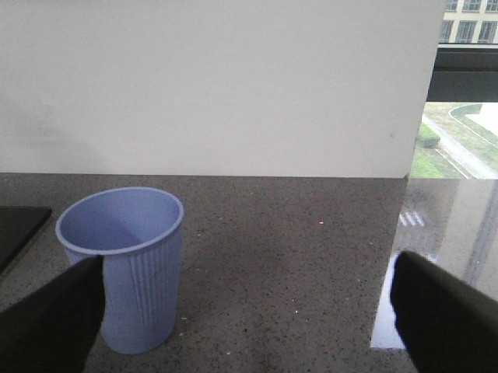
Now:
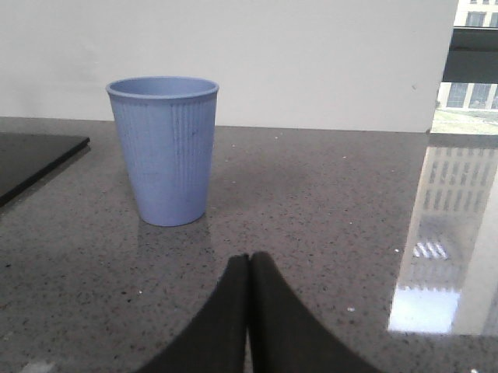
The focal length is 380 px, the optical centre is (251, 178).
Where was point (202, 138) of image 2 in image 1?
[167, 273]
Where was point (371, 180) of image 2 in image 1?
[349, 260]
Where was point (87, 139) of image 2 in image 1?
[49, 211]
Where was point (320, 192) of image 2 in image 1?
[297, 283]
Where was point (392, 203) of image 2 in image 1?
[371, 297]
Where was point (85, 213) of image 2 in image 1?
hidden
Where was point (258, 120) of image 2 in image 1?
[233, 168]
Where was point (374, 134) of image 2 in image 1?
[352, 183]
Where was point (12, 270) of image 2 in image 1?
out of view
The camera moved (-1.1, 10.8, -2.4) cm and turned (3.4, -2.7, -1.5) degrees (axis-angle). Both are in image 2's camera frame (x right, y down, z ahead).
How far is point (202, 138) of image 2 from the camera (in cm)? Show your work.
In image 1: (167, 273)
Lens distortion: small
Corrected for the turn = (167, 273) rotated by (-3.4, 2.7, 1.5) degrees = (182, 294)
Parallax in y = 294 - 138 = 156 px
Pixels from centre = 294 - 178 = 116 px
Depth = (focal length × move down - pixels from centre × move ahead) / parallax = (380 × 10.8 - 116 × (-2.4)) / 156 = (4104 - (-278.4)) / 156 = 4382.4 / 156 = 28.1 cm
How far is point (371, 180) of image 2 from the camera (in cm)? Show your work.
In image 1: (349, 260)
Lens distortion: small
Corrected for the turn = (349, 260) rotated by (-3.4, 2.7, 1.5) degrees = (367, 288)
Parallax in y = 288 - 180 = 108 px
Pixels from centre = 288 - 178 = 110 px
Depth = (focal length × move down - pixels from centre × move ahead) / parallax = (380 × 10.8 - 110 × (-2.4)) / 108 = (4104 - (-264)) / 108 = 4368 / 108 = 40.4 cm
